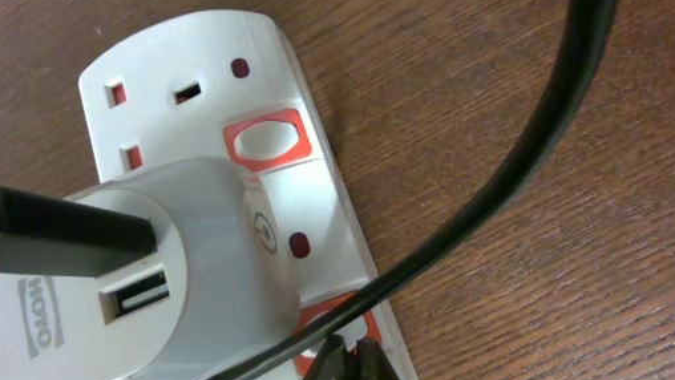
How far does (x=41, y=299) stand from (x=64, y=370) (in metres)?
0.015

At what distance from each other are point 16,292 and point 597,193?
146 millimetres

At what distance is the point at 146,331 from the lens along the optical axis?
8.0 cm

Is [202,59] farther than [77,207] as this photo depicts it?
Yes

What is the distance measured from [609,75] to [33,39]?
0.732ft

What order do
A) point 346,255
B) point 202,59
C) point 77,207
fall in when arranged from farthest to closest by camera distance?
point 202,59, point 346,255, point 77,207

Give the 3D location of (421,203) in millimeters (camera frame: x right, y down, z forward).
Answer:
(26, 4, 134)

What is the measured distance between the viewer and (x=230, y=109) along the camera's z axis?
5.06 inches

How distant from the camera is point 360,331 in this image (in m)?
0.108

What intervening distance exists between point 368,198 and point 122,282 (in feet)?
0.249

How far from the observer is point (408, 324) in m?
0.126

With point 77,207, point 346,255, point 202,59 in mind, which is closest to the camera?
point 77,207

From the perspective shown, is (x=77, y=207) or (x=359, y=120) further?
(x=359, y=120)

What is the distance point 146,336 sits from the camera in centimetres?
8.0

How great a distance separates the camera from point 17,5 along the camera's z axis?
0.643 feet

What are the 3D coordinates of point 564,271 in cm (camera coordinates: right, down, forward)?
(6.5, 2.3, 11.9)

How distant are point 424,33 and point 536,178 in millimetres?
61

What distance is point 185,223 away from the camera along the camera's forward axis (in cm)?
8.4

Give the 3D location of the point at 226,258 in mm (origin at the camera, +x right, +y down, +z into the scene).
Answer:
(-21, 13, 84)

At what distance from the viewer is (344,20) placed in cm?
15.4

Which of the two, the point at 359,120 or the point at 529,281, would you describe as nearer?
the point at 529,281

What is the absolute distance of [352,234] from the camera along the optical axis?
4.55 inches

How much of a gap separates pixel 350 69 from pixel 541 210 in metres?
0.077
